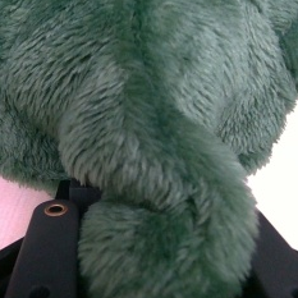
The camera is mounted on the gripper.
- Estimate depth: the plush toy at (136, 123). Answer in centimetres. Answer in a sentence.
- In camera coordinates, the plush toy at (136, 123) has a depth of 7.1cm.
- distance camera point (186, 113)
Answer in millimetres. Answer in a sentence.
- The distance from the camera to point (186, 113) is 79mm.
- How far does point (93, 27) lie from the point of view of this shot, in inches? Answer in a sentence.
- The distance from the camera to point (93, 27) is 2.9in.
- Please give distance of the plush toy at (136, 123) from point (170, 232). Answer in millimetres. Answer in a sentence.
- A string stretched from the plush toy at (136, 123) to point (170, 232) would measure 27mm.
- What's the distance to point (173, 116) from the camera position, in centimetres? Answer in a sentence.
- The estimated depth of point (173, 116) from the camera is 7.4cm.
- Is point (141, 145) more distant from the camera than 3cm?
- Yes.
